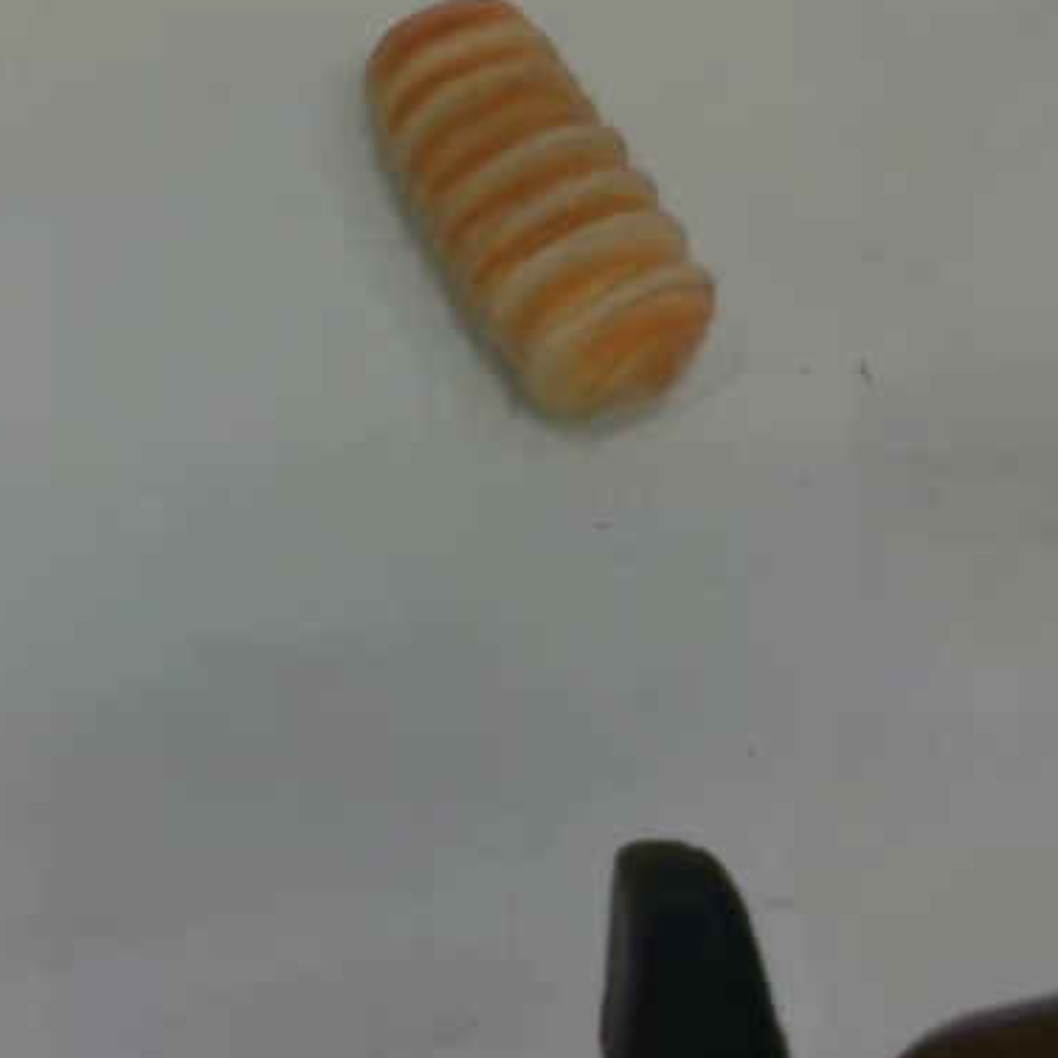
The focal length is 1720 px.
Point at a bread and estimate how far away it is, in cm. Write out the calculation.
Location: (583, 294)
Edge pixels: (443, 262), (626, 147)
Apparent size = √((626 - 443)² + (262 - 147)²) = 216 px
Physical size ≈ 6.2 cm
Distance = focal length · physical size / apparent size = 1720 · 6.2 / 216 = 49.4 cm
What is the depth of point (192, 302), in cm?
52.5
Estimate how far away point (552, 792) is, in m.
0.447
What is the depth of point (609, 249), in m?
0.474
